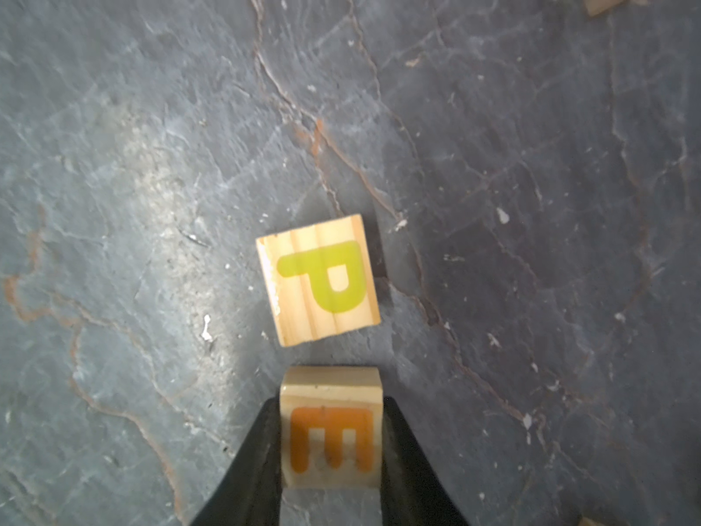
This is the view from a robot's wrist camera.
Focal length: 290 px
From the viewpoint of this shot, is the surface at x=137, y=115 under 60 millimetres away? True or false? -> false
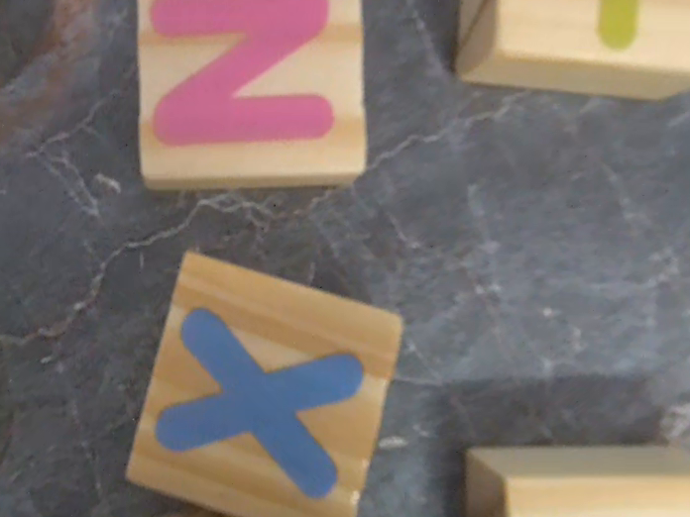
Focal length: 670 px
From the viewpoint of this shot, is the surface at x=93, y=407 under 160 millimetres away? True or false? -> true
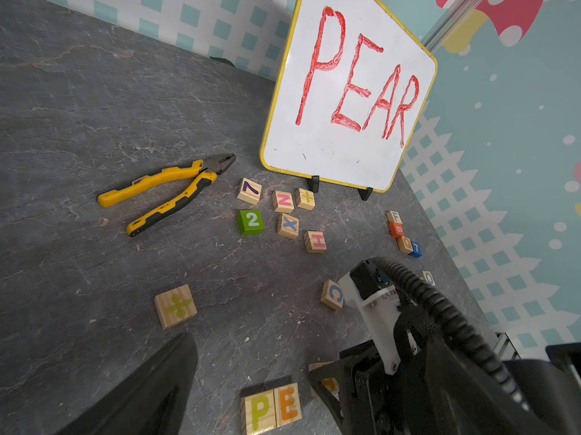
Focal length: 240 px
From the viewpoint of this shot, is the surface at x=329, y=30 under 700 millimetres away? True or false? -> true
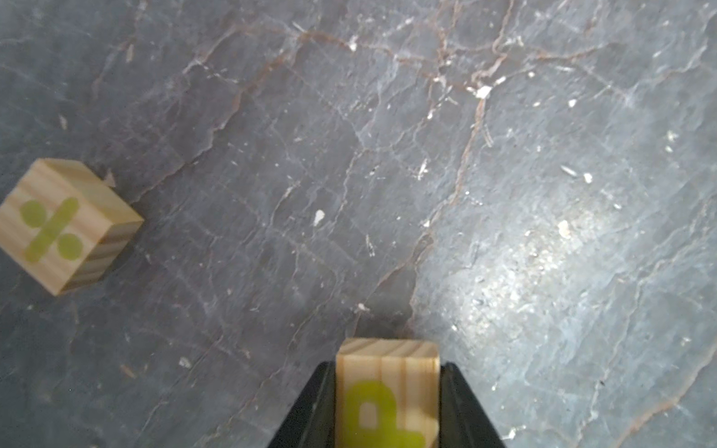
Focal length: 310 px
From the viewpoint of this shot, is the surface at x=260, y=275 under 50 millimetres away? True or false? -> false
